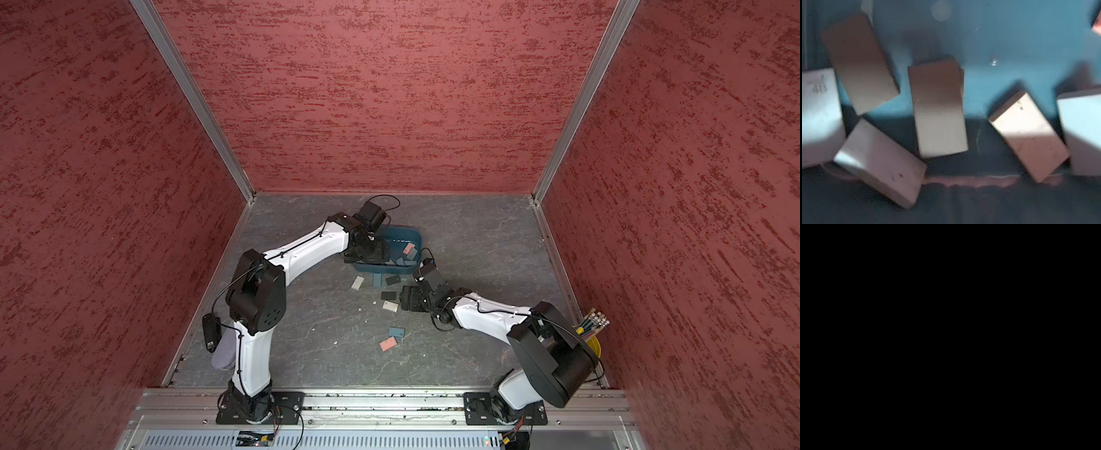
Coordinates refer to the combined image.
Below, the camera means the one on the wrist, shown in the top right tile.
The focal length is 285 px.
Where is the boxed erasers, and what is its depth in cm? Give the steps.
Position in the image: (938, 110)
Edge pixels: (934, 61), (947, 155)
Span in the image = √((947 − 934)² + (155 − 61)²) = 95 px
Physical span ≈ 4.5 cm
Distance from the camera = focal length × physical span / span in the image = 285 × 4.5 / 95 = 13.5 cm
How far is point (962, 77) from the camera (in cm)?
14.9
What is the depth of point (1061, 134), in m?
0.167
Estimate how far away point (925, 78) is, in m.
0.138
